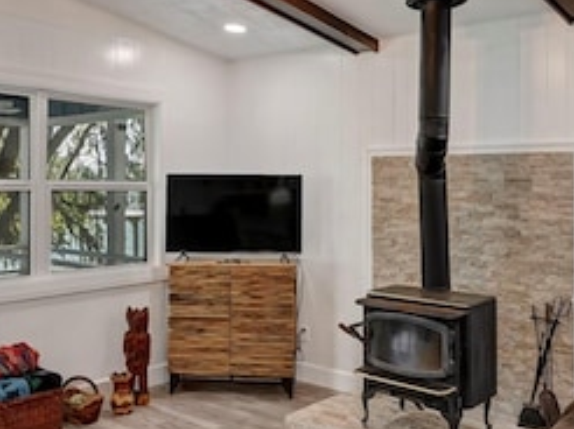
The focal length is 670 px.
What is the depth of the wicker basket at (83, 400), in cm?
393.6
